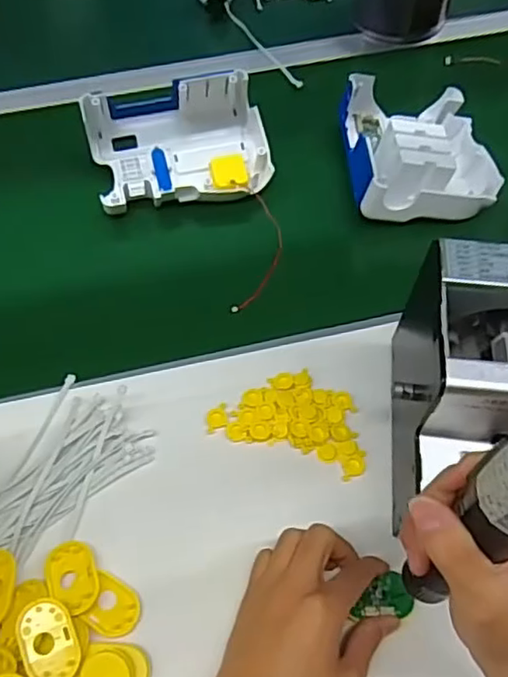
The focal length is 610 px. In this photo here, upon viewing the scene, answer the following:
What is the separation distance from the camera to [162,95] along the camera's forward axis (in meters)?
0.70

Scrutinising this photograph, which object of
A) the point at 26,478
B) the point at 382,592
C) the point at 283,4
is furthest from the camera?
the point at 283,4

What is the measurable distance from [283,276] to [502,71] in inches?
16.52

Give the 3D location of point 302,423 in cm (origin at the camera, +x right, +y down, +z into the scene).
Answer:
(4.0, 7.2, 51.3)

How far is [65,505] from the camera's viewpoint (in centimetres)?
46.6

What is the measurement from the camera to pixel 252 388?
537mm

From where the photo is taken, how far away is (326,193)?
67.3 centimetres

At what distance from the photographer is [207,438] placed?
51.1cm

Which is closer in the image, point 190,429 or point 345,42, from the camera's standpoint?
point 190,429

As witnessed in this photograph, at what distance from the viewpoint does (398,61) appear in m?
0.88

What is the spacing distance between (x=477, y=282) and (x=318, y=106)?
40.1cm

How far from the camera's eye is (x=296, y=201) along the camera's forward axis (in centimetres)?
67.0

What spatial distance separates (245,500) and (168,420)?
0.304 ft

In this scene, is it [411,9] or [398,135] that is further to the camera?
[411,9]

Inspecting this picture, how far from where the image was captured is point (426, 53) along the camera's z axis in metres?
0.87

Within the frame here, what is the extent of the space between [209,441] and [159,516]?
7.4 cm

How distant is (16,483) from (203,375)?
17.6 centimetres

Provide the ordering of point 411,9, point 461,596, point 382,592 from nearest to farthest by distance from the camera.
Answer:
point 461,596 → point 382,592 → point 411,9

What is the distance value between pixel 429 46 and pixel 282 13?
211mm

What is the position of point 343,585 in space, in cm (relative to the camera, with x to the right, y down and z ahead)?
(5.9, 16.4, 40.1)

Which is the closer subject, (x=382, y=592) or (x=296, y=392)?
(x=382, y=592)

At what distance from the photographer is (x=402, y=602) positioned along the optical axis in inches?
17.02

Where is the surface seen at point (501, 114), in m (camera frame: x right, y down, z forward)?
(0.323, -0.293, 0.833)
